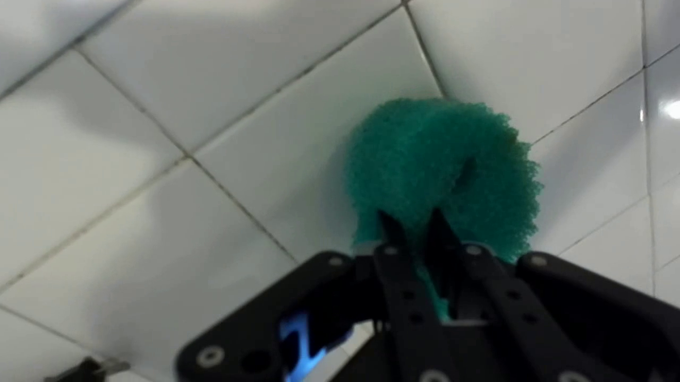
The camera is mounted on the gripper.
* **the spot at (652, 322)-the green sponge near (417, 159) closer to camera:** the spot at (652, 322)
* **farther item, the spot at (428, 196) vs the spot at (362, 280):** the spot at (428, 196)
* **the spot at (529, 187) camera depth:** 17.6 cm
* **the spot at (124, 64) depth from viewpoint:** 14.5 cm
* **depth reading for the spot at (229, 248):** 20.0 cm
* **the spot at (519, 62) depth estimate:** 19.5 cm
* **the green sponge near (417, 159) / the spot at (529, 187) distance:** 6.0 cm
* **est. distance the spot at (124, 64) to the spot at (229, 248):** 9.7 cm
